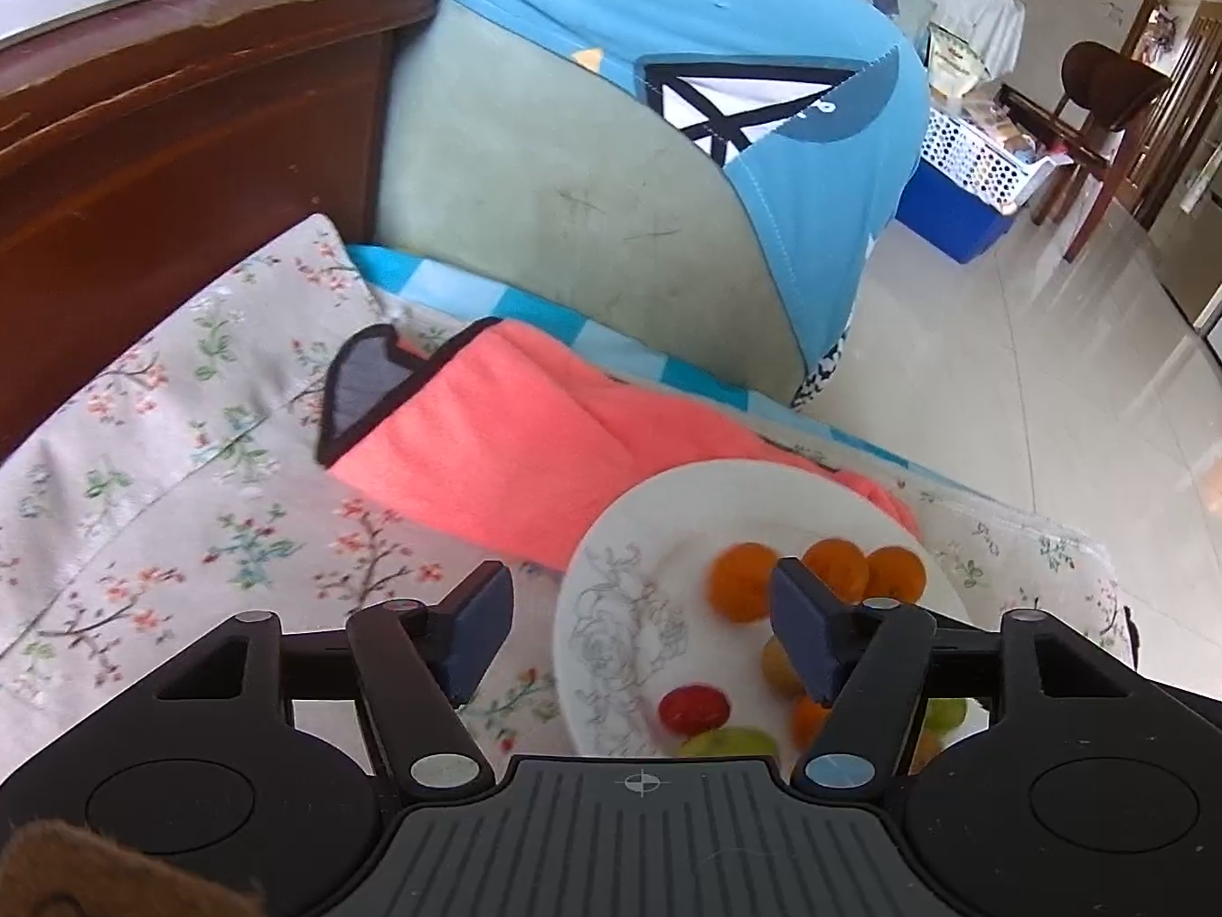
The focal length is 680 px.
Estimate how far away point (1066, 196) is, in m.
2.210
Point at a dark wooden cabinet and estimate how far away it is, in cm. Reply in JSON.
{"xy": [147, 149], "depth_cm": 21.0}
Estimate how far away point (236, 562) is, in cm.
22.9
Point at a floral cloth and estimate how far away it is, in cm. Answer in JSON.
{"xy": [147, 457], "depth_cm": 23.7}
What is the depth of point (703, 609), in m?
0.272
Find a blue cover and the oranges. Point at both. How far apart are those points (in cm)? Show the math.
Blue cover: pixel (644, 4), depth ≈ 30.5 cm
Oranges: pixel (741, 583), depth ≈ 27.0 cm
Offset in the image plane ≈ 28.5 cm
Depth offset = 30.5 - 27.0 = 3.5 cm
Distance = √(offset in the image plane² + depth offset²) = √(28.5² + 3.5²) = 28.7 cm
